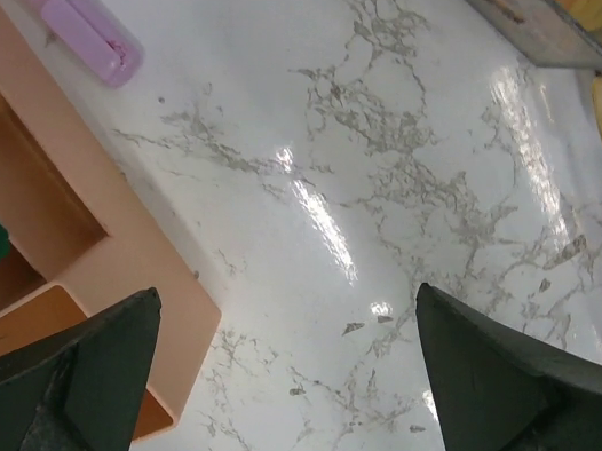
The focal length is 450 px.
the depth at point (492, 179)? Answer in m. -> roughly 0.236 m
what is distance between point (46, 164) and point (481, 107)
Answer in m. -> roughly 0.226 m
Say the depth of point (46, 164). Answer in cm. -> roughly 23.5 cm
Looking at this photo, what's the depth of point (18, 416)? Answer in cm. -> roughly 7.1 cm
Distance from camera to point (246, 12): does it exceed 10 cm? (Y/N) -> Y
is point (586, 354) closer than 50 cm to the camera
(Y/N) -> Y
